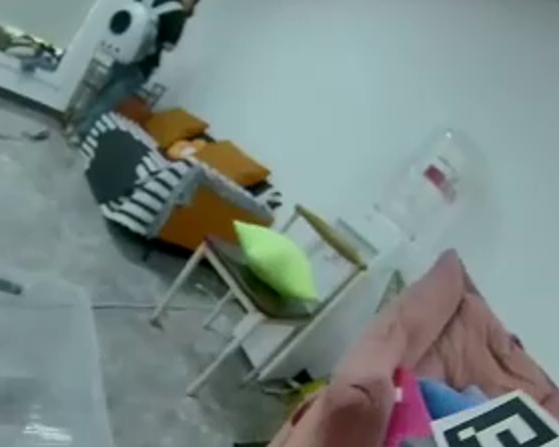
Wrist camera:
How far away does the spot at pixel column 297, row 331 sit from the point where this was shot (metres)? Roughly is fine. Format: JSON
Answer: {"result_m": 1.1}
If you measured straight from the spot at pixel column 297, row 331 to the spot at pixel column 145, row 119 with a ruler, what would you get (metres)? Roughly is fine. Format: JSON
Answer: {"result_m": 2.3}
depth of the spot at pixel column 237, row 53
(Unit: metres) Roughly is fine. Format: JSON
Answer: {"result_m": 2.7}
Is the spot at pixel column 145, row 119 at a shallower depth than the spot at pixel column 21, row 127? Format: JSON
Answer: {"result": false}
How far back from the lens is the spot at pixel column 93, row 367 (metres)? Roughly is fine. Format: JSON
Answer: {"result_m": 0.4}
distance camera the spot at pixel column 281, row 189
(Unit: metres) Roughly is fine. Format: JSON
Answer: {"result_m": 1.9}
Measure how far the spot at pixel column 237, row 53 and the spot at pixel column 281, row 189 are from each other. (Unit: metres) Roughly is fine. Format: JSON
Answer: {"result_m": 1.5}
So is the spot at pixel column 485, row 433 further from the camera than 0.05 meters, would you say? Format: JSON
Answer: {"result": true}
